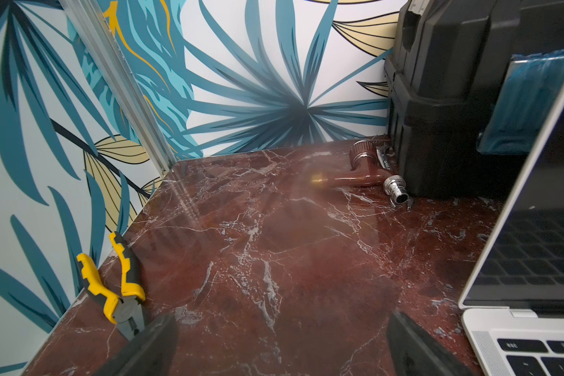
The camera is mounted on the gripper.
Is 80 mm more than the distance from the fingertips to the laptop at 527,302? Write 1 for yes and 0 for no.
0
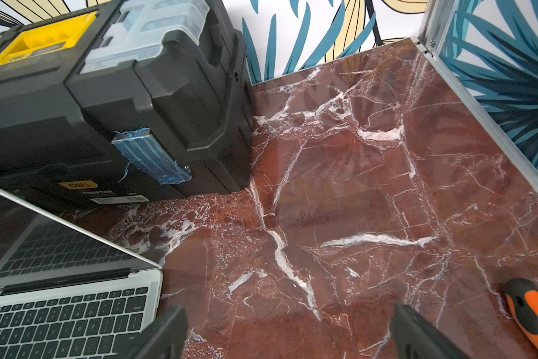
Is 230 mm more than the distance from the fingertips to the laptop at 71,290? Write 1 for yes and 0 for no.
0
